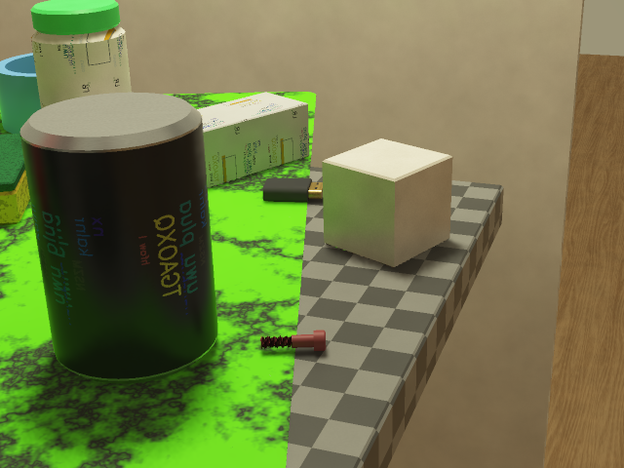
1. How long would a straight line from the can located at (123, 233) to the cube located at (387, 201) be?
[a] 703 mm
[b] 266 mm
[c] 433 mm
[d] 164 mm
d
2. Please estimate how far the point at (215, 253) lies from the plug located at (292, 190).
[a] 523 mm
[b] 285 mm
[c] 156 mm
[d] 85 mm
d
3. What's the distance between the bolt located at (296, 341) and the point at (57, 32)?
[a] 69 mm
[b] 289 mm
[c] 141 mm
b
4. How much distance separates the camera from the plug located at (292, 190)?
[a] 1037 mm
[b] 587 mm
b
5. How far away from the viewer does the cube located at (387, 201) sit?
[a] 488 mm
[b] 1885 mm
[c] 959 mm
a
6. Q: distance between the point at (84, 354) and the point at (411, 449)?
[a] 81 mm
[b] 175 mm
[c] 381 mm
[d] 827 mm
d
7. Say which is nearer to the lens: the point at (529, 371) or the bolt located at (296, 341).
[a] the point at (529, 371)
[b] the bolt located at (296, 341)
b
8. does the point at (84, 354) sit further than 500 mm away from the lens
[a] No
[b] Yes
a
